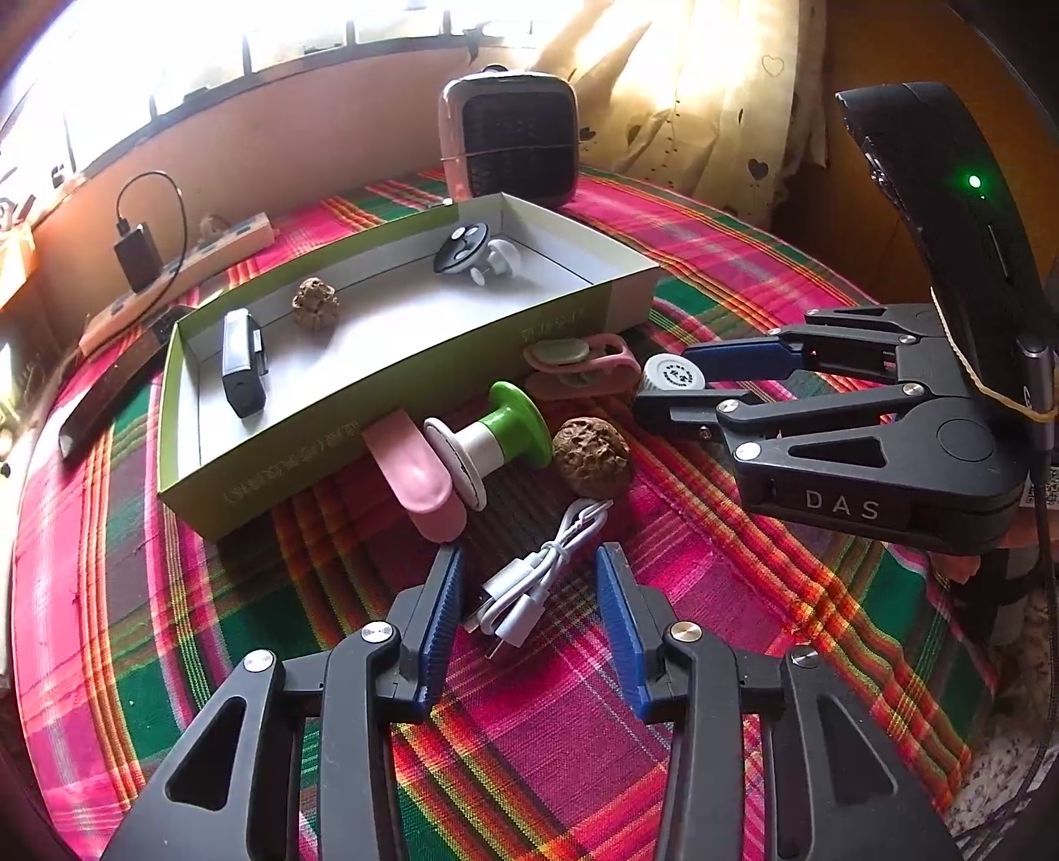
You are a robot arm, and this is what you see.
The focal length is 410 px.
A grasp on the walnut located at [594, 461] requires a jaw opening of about 0.024 m.
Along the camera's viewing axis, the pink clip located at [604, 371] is 0.162 m out.
